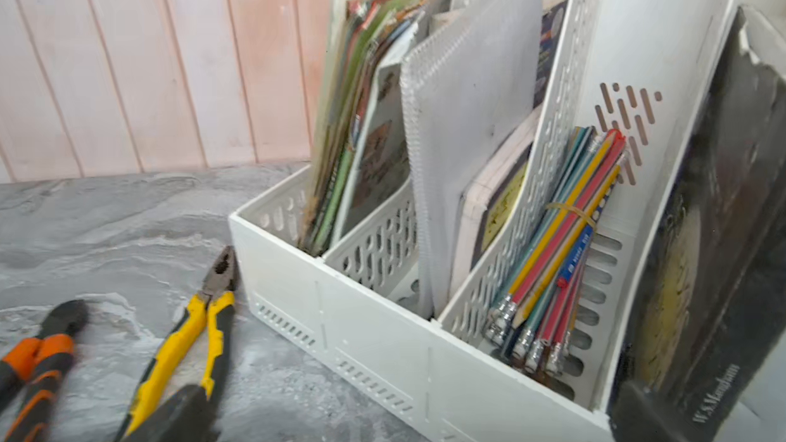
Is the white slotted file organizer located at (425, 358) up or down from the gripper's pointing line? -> down
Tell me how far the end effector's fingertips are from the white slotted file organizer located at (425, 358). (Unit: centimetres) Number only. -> 14.2
